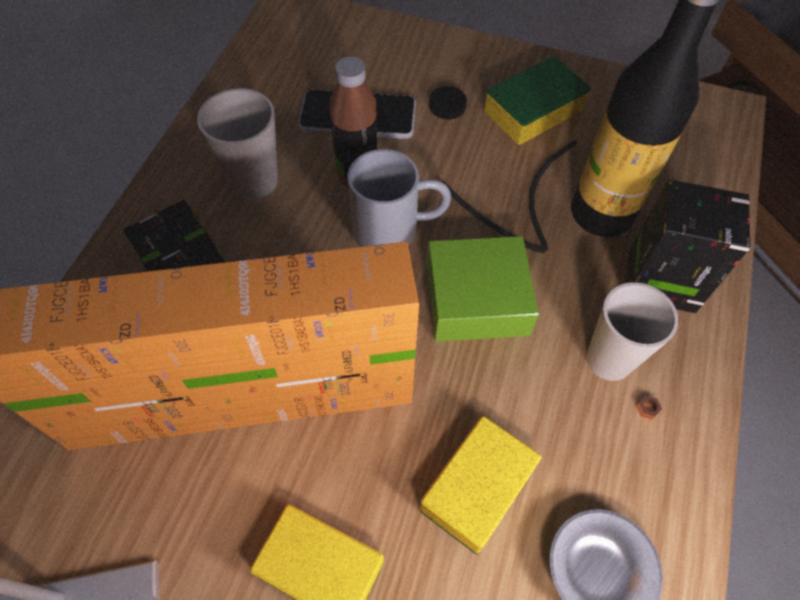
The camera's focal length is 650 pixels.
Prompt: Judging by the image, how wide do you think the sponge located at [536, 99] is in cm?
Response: Around 8.0 centimeters

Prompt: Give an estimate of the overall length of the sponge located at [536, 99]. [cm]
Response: Around 11.9 centimeters

